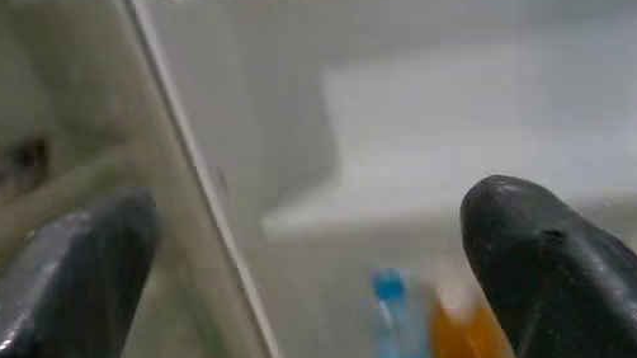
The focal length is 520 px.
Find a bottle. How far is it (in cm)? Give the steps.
Pixel: (400, 325)
Endpoints: (375, 327), (427, 325)
Size in pixels = √((427 − 375)² + (327 − 325)²) = 52 px
Real size ≈ 5.0 cm
Distance = focal length × real size ÷ size in pixels = 520 × 5.0 ÷ 52 = 50.0 cm
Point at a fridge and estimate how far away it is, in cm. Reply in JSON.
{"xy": [307, 60], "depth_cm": 41.7}
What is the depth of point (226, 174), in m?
0.412
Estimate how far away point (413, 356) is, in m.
0.506
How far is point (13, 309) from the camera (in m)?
0.061
